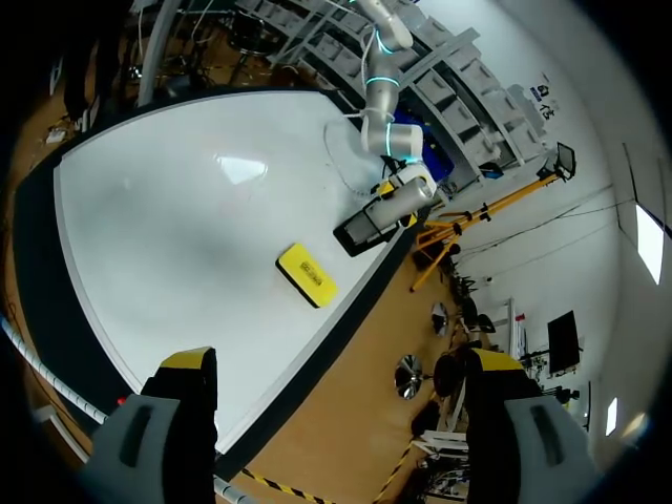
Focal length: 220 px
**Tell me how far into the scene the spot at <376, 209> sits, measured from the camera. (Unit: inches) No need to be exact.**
15 inches

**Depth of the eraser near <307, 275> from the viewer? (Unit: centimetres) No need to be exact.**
36 centimetres

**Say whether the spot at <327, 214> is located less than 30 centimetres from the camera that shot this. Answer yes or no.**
No

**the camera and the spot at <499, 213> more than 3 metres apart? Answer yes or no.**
No

